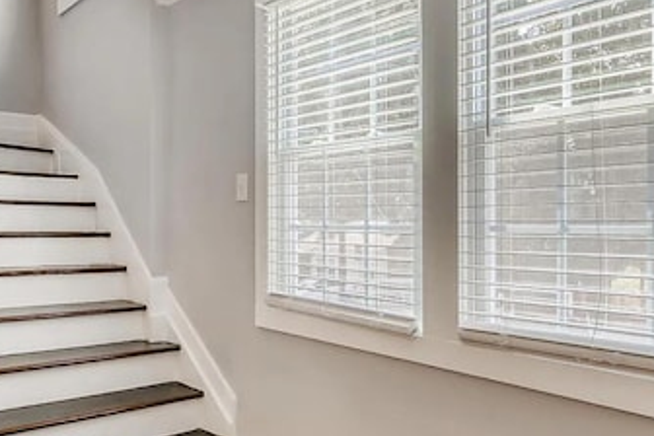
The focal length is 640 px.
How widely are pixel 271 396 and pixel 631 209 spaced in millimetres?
1565

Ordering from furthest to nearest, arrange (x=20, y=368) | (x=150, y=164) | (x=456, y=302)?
(x=150, y=164) > (x=20, y=368) > (x=456, y=302)

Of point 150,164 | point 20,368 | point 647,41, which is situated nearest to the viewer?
point 647,41

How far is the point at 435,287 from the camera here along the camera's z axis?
1970 mm

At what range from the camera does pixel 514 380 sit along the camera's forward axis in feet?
5.82

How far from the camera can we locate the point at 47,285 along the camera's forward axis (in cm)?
299

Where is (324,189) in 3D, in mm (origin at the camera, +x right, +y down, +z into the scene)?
(-18, -102, 2361)

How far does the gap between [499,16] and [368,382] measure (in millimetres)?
1215

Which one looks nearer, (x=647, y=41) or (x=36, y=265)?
(x=647, y=41)

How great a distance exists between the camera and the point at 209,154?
2875 millimetres

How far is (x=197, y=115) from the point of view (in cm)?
294

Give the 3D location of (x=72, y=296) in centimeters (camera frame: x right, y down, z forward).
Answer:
(-127, 39, 308)

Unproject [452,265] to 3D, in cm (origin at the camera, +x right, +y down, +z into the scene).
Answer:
(36, 14, 192)

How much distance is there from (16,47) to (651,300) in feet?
14.1

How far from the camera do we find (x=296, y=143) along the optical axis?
8.10ft

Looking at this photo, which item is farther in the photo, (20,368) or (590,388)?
(20,368)

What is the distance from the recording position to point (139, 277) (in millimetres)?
3145

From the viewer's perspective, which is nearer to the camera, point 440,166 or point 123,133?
point 440,166

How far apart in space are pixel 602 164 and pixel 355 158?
0.85m

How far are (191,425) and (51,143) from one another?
2371 mm

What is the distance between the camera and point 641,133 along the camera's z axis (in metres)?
1.55

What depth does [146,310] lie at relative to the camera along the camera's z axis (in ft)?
9.98

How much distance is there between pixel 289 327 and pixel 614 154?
4.38ft
